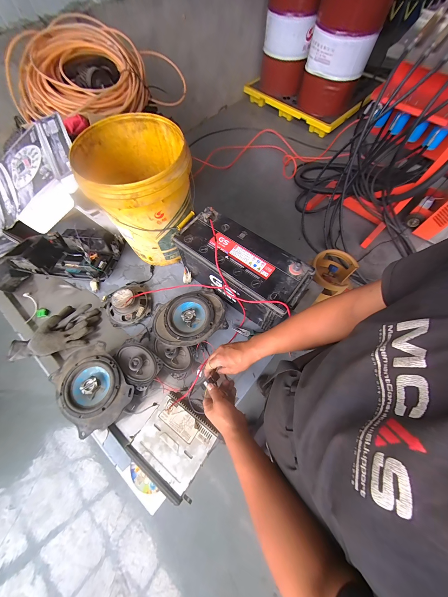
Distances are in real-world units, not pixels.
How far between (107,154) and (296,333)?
28.18 inches

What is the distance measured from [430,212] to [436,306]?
1.279m

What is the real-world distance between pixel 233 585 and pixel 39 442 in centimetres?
149.7

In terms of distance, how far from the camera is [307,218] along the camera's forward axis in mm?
1459

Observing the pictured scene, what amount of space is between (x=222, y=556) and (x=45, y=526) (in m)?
0.988

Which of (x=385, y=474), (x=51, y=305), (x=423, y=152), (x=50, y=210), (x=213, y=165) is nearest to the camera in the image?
(x=385, y=474)

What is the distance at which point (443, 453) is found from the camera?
15.9cm

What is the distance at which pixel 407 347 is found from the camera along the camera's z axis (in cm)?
22.1

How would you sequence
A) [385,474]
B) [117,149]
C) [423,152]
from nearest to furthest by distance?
1. [385,474]
2. [117,149]
3. [423,152]

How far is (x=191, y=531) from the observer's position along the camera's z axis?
3.670 feet

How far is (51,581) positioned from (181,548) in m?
0.700

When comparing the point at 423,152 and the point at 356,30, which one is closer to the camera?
the point at 356,30

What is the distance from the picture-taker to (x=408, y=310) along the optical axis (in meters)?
0.246

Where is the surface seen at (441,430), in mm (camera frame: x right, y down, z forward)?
(166, 101, 162)

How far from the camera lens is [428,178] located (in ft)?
3.131

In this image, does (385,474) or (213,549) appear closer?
(385,474)

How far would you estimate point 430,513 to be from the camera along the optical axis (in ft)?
0.504

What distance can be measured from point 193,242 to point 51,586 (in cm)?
191.9

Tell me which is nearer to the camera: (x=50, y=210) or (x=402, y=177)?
(x=50, y=210)

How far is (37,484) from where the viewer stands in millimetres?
1219

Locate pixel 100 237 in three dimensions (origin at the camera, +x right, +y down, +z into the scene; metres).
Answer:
(-0.438, -0.216, 0.754)

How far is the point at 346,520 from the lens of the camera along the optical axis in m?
0.210

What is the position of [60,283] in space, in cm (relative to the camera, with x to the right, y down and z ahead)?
(-62.4, -5.6, 81.1)
